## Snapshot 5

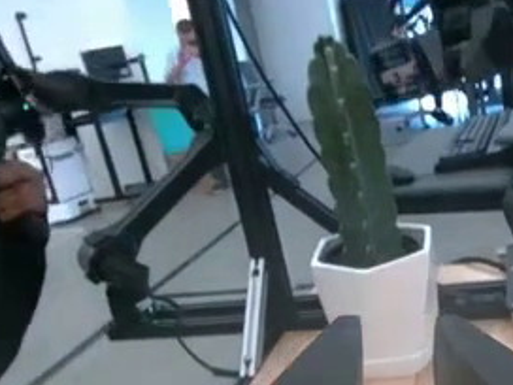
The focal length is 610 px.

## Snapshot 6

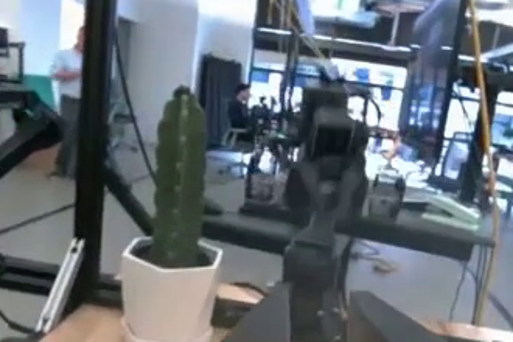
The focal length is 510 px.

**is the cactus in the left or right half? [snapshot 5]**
right

